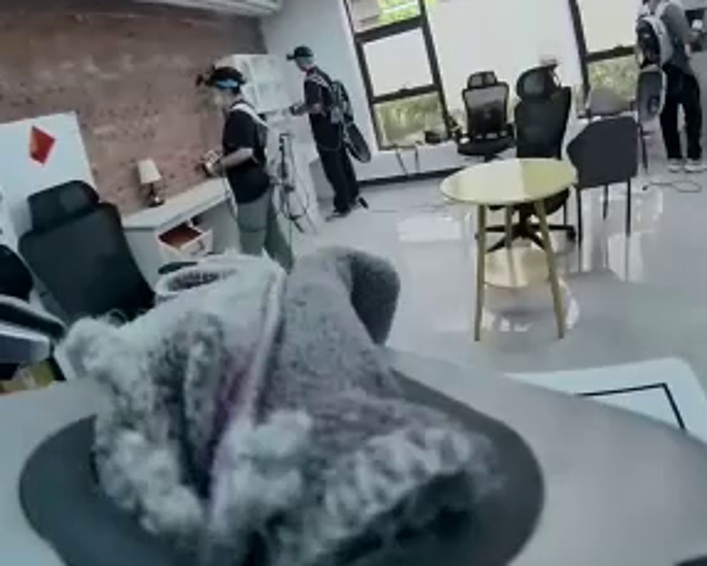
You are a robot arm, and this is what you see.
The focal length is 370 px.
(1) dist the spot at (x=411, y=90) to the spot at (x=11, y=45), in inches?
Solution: Somewhere around 170.6 inches.
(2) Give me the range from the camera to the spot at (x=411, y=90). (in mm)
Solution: Somewhere near 4367 millimeters.
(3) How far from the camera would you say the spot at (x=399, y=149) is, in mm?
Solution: 4592 millimeters.
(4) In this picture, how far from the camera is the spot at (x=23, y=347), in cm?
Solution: Looks like 25.5 centimeters.
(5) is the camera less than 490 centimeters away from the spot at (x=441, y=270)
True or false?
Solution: True.
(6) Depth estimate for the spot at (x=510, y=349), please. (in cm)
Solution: 187.1 centimeters.
